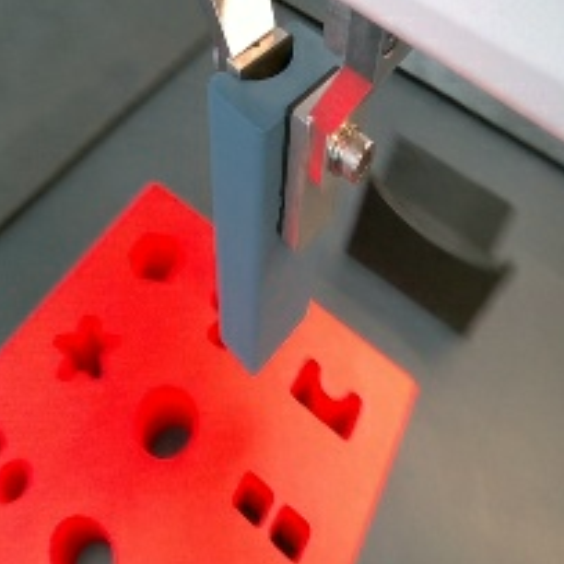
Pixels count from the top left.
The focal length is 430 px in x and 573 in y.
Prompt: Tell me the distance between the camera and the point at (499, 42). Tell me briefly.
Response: 65 mm from the camera.

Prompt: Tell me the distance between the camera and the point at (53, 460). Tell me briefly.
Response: 236 mm from the camera.

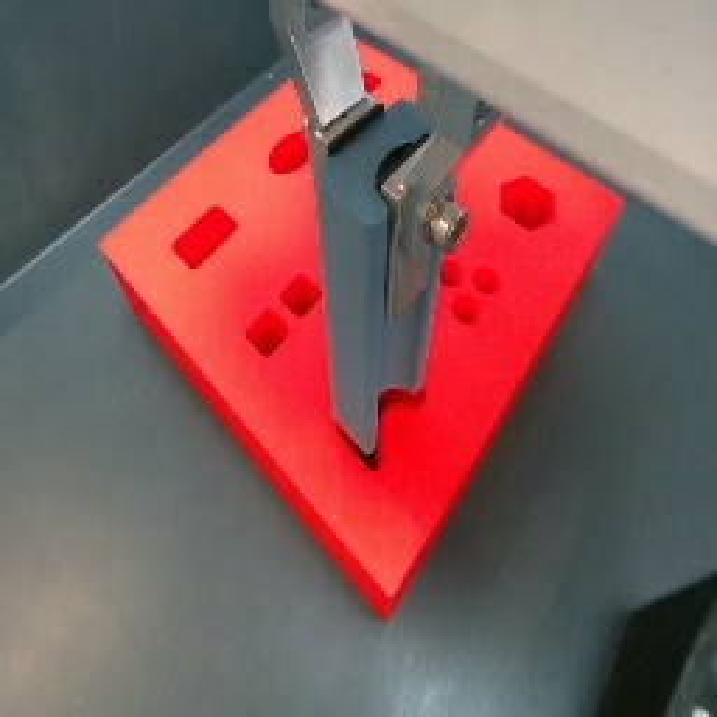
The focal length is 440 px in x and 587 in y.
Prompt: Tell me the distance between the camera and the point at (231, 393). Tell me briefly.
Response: 216 mm from the camera.

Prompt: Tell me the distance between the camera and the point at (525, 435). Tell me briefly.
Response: 257 mm from the camera.

